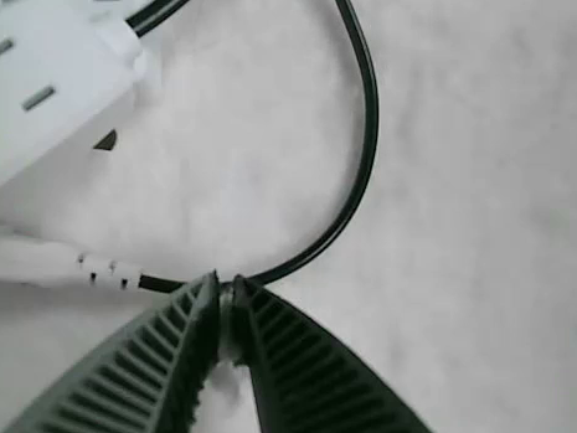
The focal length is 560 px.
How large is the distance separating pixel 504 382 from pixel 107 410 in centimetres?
10.0

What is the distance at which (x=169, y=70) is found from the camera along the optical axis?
14.2 centimetres

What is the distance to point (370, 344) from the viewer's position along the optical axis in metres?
0.143

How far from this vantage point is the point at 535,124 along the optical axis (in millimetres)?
149

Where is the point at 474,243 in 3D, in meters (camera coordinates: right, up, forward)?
(0.046, -0.007, 0.146)

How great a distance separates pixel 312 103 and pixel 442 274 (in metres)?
0.054

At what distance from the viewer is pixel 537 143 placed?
0.488 feet

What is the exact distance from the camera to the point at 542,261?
14.7 cm

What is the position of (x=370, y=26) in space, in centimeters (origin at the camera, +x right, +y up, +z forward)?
(2.1, 4.9, 14.7)

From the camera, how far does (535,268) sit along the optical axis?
0.483 feet

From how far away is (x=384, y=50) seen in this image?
5.78 inches

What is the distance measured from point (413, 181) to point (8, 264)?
101mm

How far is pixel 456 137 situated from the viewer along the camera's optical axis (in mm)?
147

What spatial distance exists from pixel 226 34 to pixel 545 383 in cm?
11.8

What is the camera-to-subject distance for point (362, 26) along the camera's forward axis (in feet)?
0.481

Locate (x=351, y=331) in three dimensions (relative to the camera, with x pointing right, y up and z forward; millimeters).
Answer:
(15, -28, 143)

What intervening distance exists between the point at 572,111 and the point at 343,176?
0.201ft
